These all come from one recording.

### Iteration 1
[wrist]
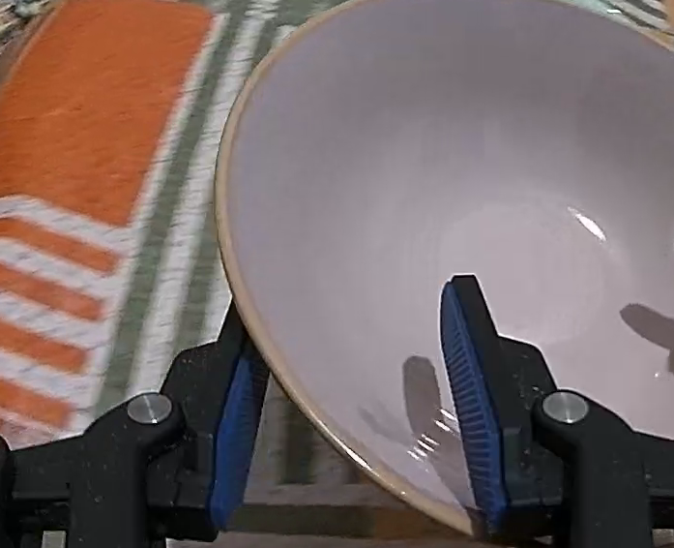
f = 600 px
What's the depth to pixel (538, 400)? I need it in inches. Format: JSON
{"value_in": 3.1}

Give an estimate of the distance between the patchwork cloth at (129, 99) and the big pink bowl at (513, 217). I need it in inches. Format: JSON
{"value_in": 8.8}

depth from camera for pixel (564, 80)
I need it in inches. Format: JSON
{"value_in": 6.3}


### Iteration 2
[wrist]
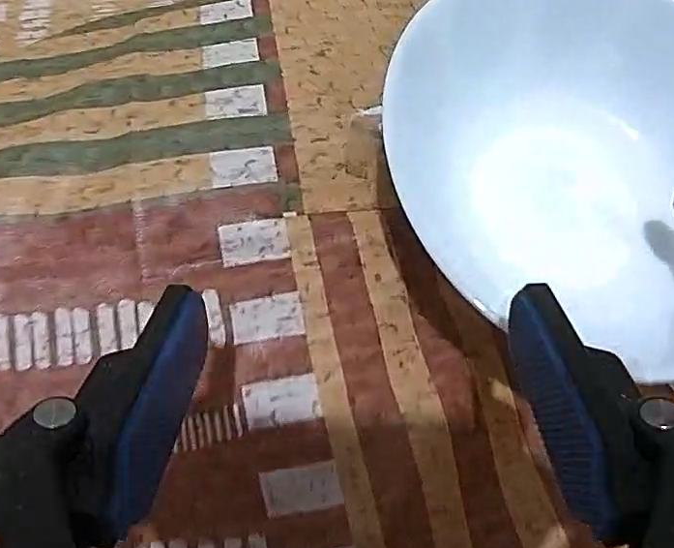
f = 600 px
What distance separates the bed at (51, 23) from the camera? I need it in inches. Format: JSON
{"value_in": 8.9}

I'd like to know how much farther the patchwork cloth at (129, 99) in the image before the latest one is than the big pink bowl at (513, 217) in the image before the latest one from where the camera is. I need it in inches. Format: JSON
{"value_in": 5.2}

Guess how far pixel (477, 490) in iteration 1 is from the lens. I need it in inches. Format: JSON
{"value_in": 3.1}

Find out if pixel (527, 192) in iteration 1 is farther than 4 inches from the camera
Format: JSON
{"value": true}

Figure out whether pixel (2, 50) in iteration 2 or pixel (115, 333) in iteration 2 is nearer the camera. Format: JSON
{"value": "pixel (115, 333) in iteration 2"}

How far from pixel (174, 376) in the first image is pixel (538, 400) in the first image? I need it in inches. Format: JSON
{"value_in": 2.1}

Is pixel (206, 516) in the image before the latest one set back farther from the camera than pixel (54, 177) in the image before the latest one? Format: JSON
{"value": false}

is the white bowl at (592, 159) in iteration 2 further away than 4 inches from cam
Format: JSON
{"value": true}

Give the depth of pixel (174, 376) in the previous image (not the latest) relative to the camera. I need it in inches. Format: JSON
{"value_in": 3.6}

